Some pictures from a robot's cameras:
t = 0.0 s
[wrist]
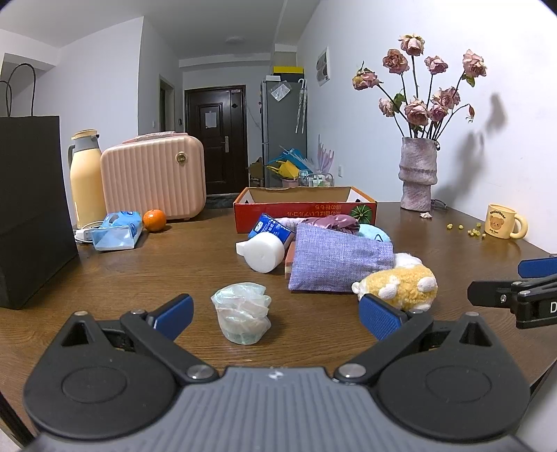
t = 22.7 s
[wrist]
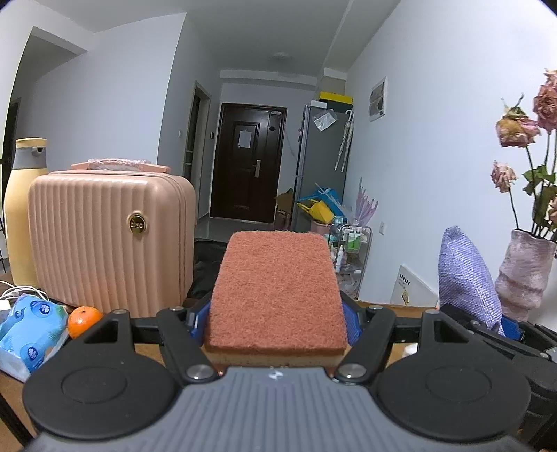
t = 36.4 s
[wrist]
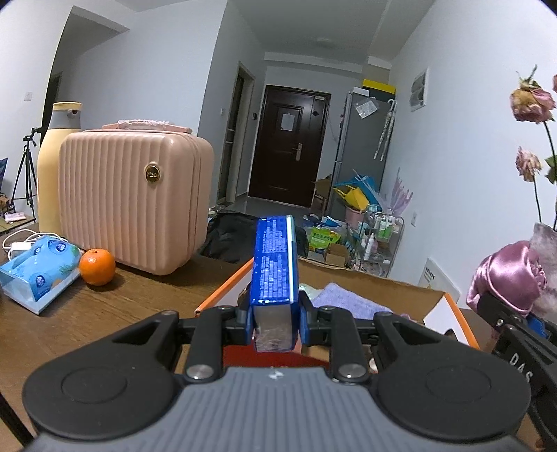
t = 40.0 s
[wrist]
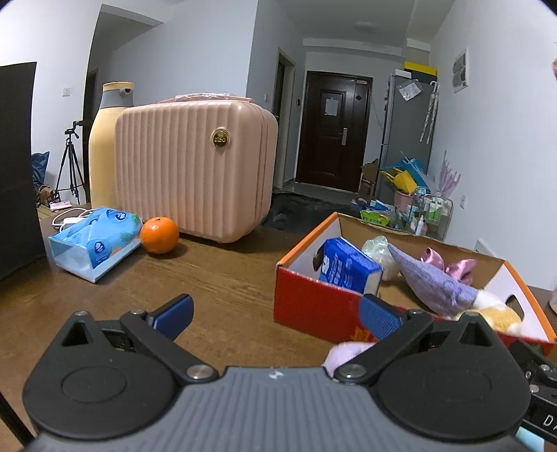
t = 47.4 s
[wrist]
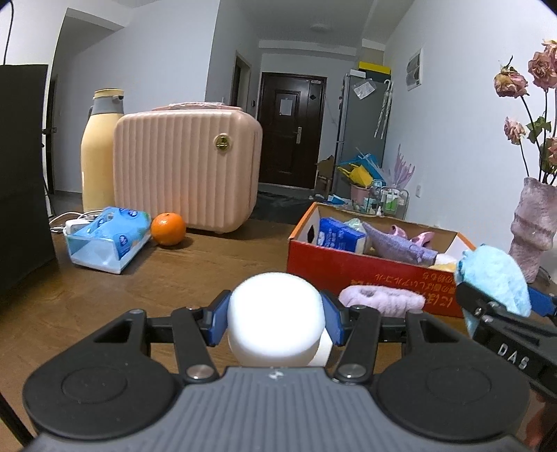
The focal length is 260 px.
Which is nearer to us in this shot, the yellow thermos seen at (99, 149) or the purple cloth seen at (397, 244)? The purple cloth is closer to the camera.
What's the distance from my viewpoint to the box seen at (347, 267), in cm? Somewhere near 33 cm.
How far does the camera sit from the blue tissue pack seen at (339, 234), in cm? It's 35 cm away.
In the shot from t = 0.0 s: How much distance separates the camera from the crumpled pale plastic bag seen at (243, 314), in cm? The crumpled pale plastic bag seen at (243, 314) sits about 25 cm away.
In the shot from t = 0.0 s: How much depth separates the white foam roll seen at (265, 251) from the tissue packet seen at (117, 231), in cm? That's about 10 cm.
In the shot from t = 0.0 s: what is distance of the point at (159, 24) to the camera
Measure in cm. Close to 231 cm.
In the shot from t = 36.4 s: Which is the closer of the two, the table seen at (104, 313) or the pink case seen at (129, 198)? Looks like the table.
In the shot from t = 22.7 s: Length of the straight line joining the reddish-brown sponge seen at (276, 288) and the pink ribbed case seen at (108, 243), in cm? Straight line: 30 cm.
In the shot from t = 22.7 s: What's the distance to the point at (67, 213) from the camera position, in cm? The depth is 30 cm.
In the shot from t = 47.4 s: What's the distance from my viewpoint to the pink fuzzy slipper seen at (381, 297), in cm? It's about 25 cm away.
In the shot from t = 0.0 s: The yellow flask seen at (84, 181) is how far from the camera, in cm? Roughly 62 cm from the viewpoint.
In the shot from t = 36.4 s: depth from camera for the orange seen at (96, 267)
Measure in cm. Around 33 cm.
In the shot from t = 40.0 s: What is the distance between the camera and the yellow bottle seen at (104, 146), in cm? 46 cm.
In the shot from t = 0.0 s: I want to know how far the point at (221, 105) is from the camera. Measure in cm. 451 cm from the camera.
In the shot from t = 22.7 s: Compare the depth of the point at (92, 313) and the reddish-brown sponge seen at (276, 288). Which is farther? The more distant is the point at (92, 313).
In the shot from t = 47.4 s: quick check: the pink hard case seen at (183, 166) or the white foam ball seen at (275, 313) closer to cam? The white foam ball is nearer the lens.
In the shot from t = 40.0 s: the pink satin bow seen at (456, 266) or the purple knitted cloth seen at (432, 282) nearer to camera The purple knitted cloth is closer to the camera.
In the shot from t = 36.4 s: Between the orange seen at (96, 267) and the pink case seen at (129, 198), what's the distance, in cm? 12 cm
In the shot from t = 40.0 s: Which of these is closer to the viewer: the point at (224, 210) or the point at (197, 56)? The point at (224, 210), I think.
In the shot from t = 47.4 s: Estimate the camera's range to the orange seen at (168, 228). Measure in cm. It's roughly 42 cm from the lens.
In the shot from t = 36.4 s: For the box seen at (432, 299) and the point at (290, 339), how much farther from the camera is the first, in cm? Looks like 26 cm.
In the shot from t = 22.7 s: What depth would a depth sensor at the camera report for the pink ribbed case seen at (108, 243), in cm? Its depth is about 32 cm.
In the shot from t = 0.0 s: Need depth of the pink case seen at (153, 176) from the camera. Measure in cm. The pink case seen at (153, 176) sits about 65 cm away.
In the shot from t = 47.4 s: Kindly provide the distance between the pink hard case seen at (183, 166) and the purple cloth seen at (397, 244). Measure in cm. ~40 cm
